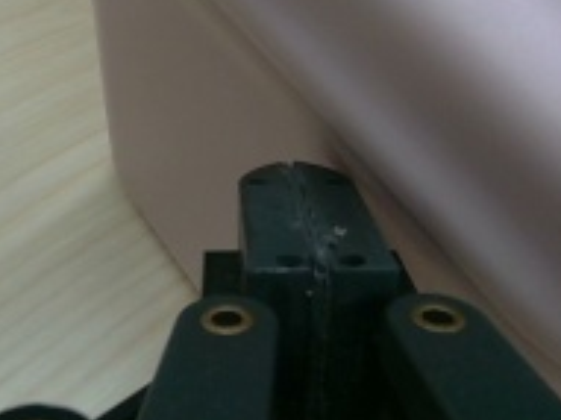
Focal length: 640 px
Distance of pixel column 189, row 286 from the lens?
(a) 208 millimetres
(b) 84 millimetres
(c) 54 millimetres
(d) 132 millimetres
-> (a) 208 millimetres
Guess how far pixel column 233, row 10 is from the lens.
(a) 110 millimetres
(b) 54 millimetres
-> (a) 110 millimetres
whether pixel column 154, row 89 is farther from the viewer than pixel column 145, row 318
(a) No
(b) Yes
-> (a) No
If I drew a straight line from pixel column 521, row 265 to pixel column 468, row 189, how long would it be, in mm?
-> 12 millimetres
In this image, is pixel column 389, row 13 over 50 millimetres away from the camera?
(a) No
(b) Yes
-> (b) Yes
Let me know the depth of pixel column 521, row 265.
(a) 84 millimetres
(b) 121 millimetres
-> (a) 84 millimetres
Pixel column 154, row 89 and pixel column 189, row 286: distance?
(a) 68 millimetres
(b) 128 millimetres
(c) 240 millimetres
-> (a) 68 millimetres
